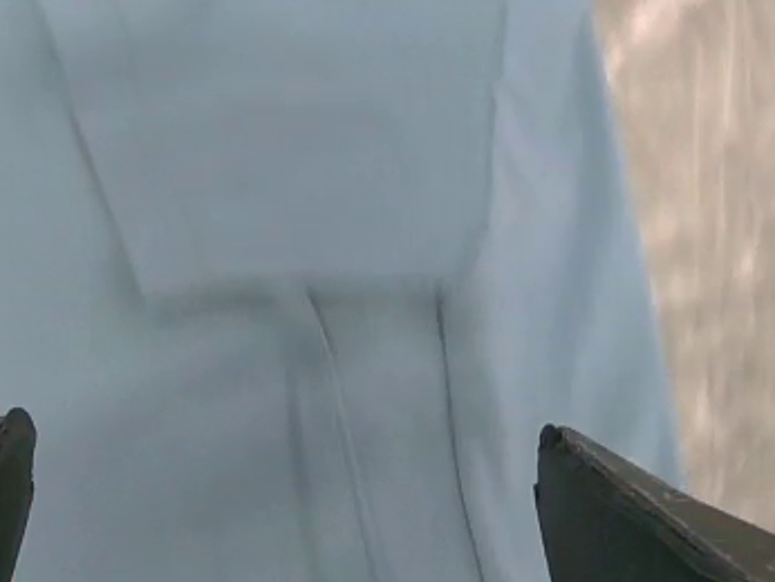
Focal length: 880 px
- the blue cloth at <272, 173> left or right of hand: Left
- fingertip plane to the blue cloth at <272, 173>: 17.2 cm
